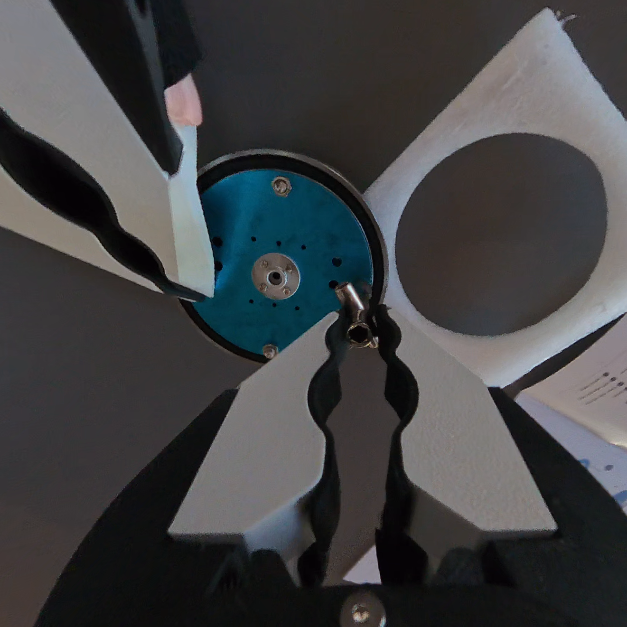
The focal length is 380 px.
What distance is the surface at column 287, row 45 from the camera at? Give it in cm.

15.8 centimeters.

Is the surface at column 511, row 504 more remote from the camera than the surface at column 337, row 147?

No.

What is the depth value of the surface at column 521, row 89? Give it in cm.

13.9 centimeters.

